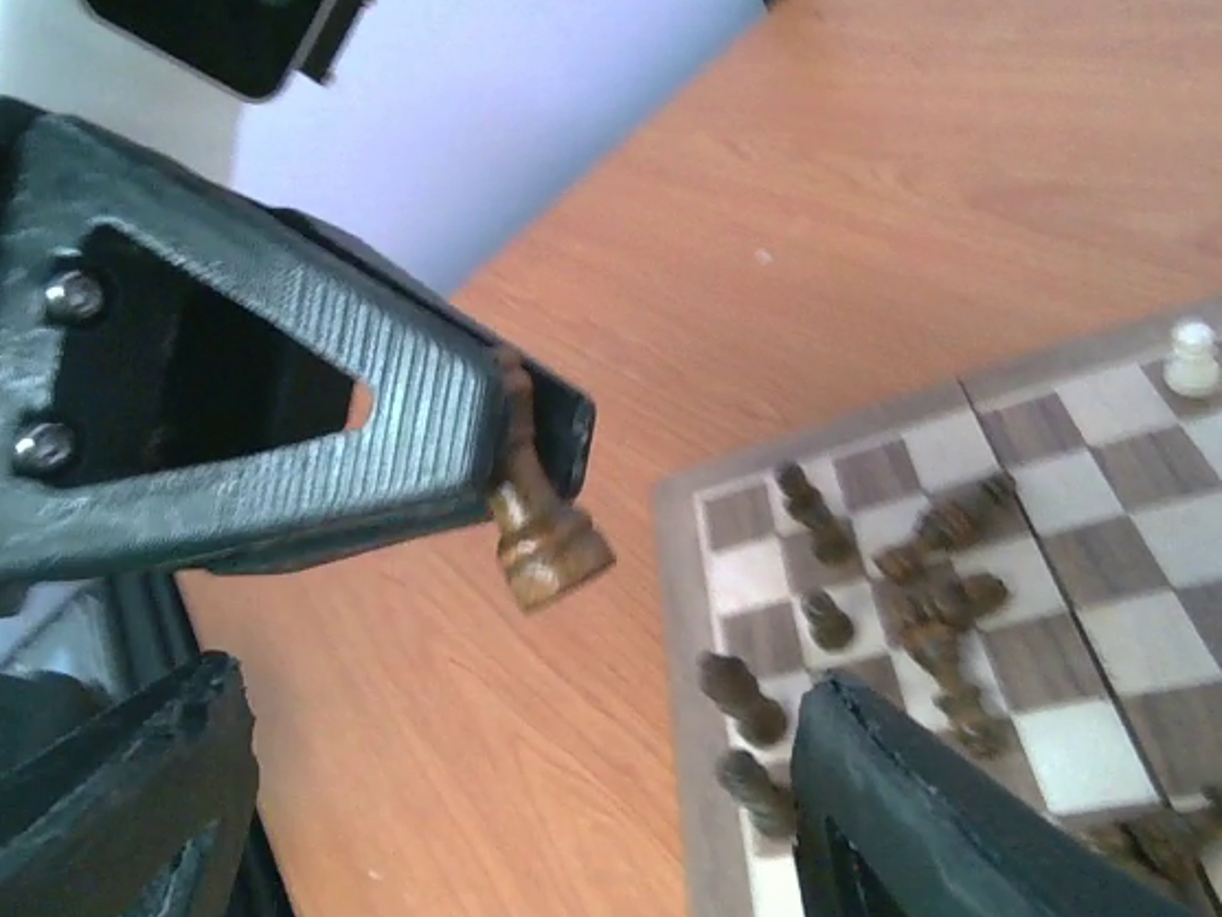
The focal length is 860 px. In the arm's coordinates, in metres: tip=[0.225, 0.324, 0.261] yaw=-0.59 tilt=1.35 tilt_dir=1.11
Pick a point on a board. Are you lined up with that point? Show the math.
Board: at (1098, 661)
Where the gripper would land if it went straight down: below the image
Error right in the image ≈ 0.082 m
Error up in the image ≈ 0.098 m
Image right, in the arm's axes = (cos(yaw), sin(yaw)) = (cos(-0.59), sin(-0.59)) = (0.831, -0.556)
Image up, in the arm's axes = (-sin(yaw), cos(yaw)) = (0.556, 0.831)
Move = error right * image right + error up * image up = 0.082 * (0.831, -0.556) + 0.098 * (0.556, 0.831) = (0.123, 0.036) m
Goal = tip + move = (0.225, 0.324) + (0.123, 0.036) = (0.348, 0.360) m
Distance to move = sqrt(0.123^2 + 0.036^2) = 0.128 m
Lined up (within 0.02 m)? 0.128 >= 0.02, so no
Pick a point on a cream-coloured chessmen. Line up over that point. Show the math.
Cream-coloured chessmen: at (1190, 371)
Where the gripper would land if it went straight down: below the image
Error right in the image ≈ 0.153 m
Error up in the image ≈ 0.187 m
Image right, in the arm's axes = (cos(yaw), sin(yaw)) = (cos(-0.59), sin(-0.59)) = (0.831, -0.556)
Image up, in the arm's axes = (-sin(yaw), cos(yaw)) = (0.556, 0.831)
Move = error right * image right + error up * image up = 0.153 * (0.831, -0.556) + 0.187 * (0.556, 0.831) = (0.231, 0.070) m
Goal = tip + move = (0.225, 0.324) + (0.231, 0.070) = (0.456, 0.394) m
Distance to move = sqrt(0.231^2 + 0.070^2) = 0.241 m
Lined up already (within 0.02 m)? 0.241 >= 0.02, so no
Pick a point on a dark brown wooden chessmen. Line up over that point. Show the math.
Dark brown wooden chessmen: at (834, 547)
Where the gripper would land if it went straight down: below the image
Error right in the image ≈ 0.017 m
Error up in the image ≈ 0.162 m
Image right, in the arm's axes = (cos(yaw), sin(yaw)) = (cos(-0.59), sin(-0.59)) = (0.831, -0.556)
Image up, in the arm's axes = (-sin(yaw), cos(yaw)) = (0.556, 0.831)
Move = error right * image right + error up * image up = 0.017 * (0.831, -0.556) + 0.162 * (0.556, 0.831) = (0.104, 0.125) m
Goal = tip + move = (0.225, 0.324) + (0.104, 0.125) = (0.329, 0.449) m
Distance to move = sqrt(0.104^2 + 0.125^2) = 0.163 m
Lined up already (within 0.02 m)? 0.163 >= 0.02, so no
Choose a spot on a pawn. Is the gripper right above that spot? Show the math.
Pawn: at (830, 624)
Where the gripper would land if it went straight down: below the image
Error right in the image ≈ 0.008 m
Error up in the image ≈ 0.126 m
Image right, in the arm's axes = (cos(yaw), sin(yaw)) = (cos(-0.59), sin(-0.59)) = (0.831, -0.556)
Image up, in the arm's axes = (-sin(yaw), cos(yaw)) = (0.556, 0.831)
Move = error right * image right + error up * image up = 0.008 * (0.831, -0.556) + 0.126 * (0.556, 0.831) = (0.077, 0.100) m
Goal = tip + move = (0.225, 0.324) + (0.077, 0.100) = (0.302, 0.424) m
Distance to move = sqrt(0.077^2 + 0.100^2) = 0.126 m
Lined up (within 0.02 m)? 0.126 >= 0.02, so no
